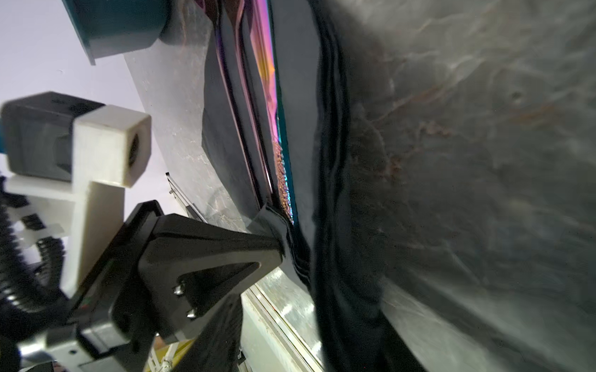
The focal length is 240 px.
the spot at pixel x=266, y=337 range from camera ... 37.3 centimeters
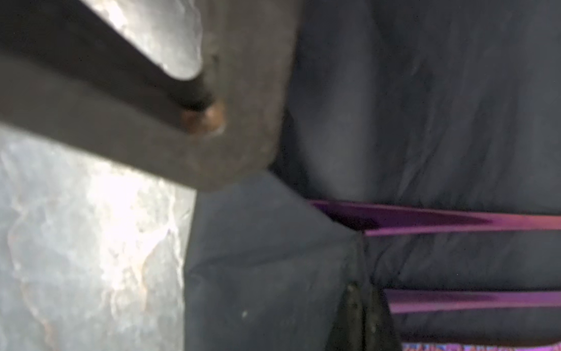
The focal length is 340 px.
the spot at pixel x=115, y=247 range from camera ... 10.4 centimeters
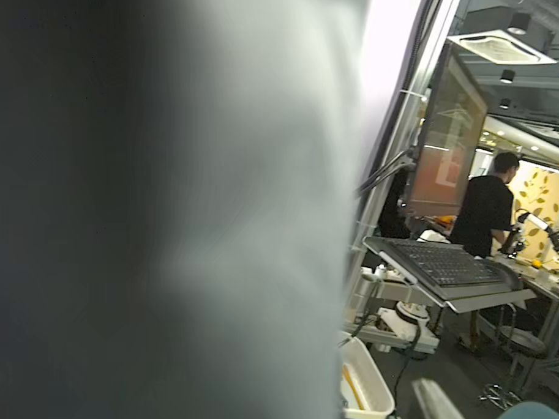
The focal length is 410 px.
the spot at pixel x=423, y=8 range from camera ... 67.2 centimeters
